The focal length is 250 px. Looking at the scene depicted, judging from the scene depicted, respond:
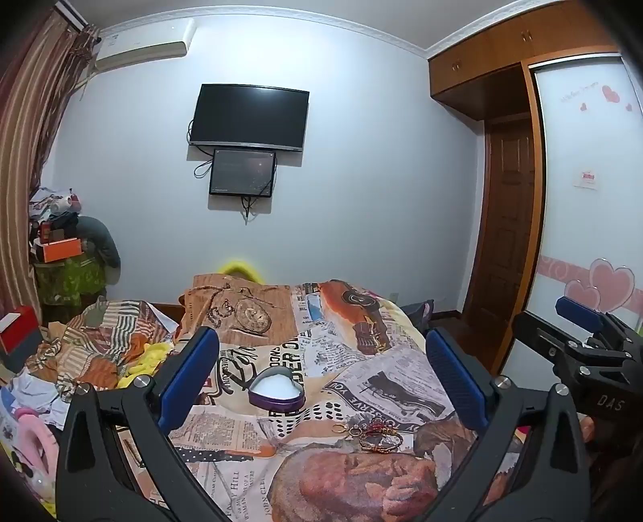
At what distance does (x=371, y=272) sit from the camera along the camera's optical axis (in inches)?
73.61

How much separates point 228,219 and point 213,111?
0.725m

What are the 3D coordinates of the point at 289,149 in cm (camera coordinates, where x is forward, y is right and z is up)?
(145.0, -20.5, 69.0)

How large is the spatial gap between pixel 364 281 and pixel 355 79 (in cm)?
157.8

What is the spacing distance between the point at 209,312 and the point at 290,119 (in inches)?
50.31

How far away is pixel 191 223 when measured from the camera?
143.7 cm

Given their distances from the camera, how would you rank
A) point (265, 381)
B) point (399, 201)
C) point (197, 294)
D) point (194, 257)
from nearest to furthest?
point (265, 381)
point (197, 294)
point (194, 257)
point (399, 201)

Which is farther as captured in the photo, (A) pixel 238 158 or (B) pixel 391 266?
(B) pixel 391 266

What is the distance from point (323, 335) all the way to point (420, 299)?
5.533 ft

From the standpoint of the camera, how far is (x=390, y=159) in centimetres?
170.8

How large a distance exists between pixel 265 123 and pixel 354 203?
2.706ft

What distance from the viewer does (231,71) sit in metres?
1.258

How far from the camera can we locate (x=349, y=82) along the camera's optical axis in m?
1.488

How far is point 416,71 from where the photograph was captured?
1589mm

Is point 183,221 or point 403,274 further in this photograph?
point 403,274

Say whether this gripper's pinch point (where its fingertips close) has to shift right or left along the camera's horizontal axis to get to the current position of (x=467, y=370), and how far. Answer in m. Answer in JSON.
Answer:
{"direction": "right", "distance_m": 0.055}

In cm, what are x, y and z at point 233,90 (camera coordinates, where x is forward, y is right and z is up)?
(124.3, -56.9, 107.6)

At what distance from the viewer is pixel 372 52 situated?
145.8 centimetres

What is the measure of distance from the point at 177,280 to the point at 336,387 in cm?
147.8

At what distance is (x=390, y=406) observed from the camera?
364 millimetres

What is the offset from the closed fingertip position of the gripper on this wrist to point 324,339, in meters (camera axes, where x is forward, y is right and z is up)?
(0.503, 0.005, -0.180)

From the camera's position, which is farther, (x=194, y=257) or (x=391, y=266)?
(x=391, y=266)

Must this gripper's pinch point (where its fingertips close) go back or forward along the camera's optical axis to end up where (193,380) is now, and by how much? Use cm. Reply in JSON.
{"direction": "back", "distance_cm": 4.9}

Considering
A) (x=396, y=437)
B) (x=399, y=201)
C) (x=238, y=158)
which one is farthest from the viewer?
(x=399, y=201)

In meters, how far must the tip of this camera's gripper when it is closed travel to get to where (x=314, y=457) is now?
0.251

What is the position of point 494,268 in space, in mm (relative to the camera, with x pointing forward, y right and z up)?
(1797, 1519, -87)

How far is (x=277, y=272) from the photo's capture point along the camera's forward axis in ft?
5.480
